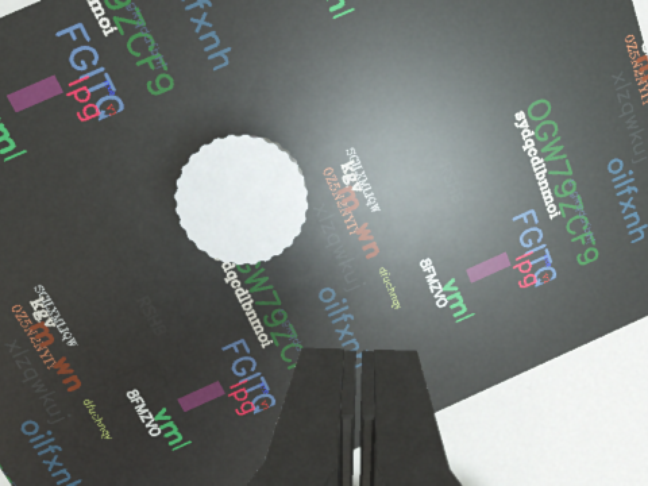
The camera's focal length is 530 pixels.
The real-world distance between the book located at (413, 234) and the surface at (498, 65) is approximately 5.4 cm.
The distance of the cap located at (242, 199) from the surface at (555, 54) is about 9.9 cm.
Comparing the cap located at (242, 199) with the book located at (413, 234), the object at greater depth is the book.
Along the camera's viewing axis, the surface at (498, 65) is 14.6 cm out.
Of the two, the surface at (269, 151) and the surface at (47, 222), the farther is the surface at (47, 222).
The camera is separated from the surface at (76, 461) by 16.2 cm.
